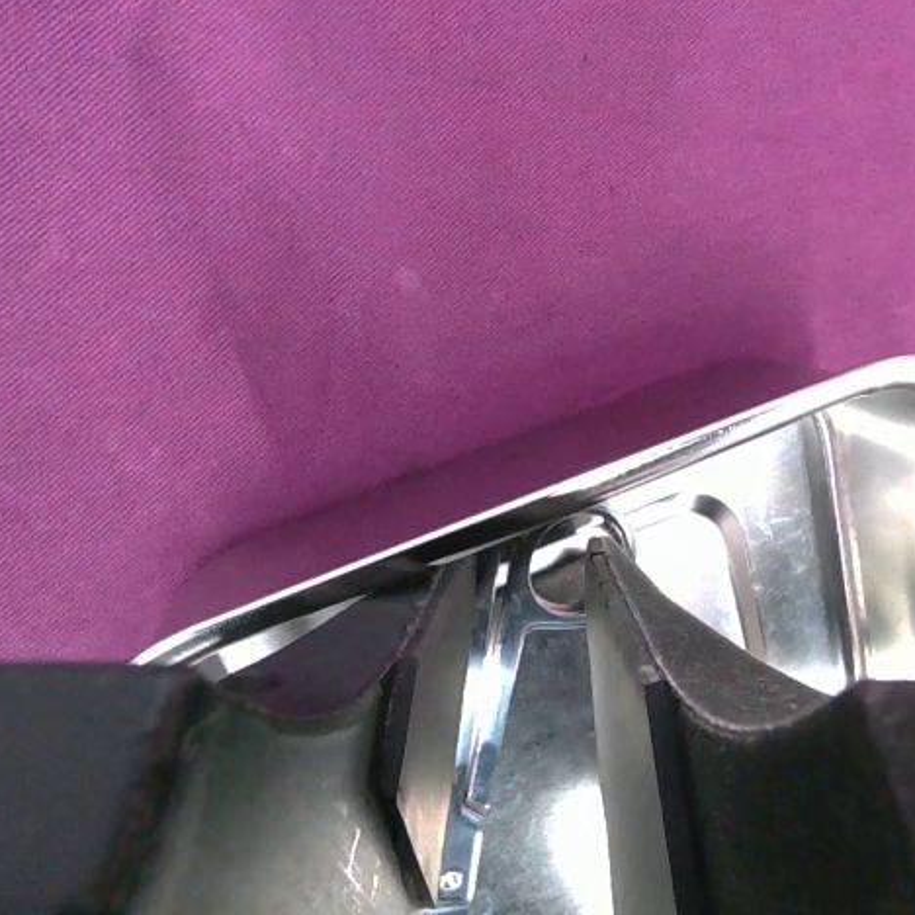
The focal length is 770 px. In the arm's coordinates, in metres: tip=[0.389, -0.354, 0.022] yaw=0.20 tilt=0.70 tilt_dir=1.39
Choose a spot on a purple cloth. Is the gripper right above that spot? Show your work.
Purple cloth: pixel (253, 249)
Going straight down, the gripper lands at: (524, 547)
Error right in the picture ≈ -0.047 m
Error up in the picture ≈ 0.055 m
Picture right, in the arm's axes = (cos(yaw), sin(yaw)) = (cos(0.20), sin(0.20)) = (0.980, 0.199)
Picture up, in the arm's axes = (-sin(yaw), cos(yaw)) = (-0.199, 0.980)
Move = error right * picture right + error up * picture up = -0.047 * (0.980, 0.199) + 0.055 * (-0.199, 0.980) = (-0.057, 0.045) m
Goal = tip + move = (0.389, -0.354) + (-0.057, 0.045) = (0.332, -0.309) m
Length of the move = sqrt((-0.057)^2 + 0.045^2) = 0.073 m
Lined up (within 0.02 m)? 0.073 >= 0.02, so no
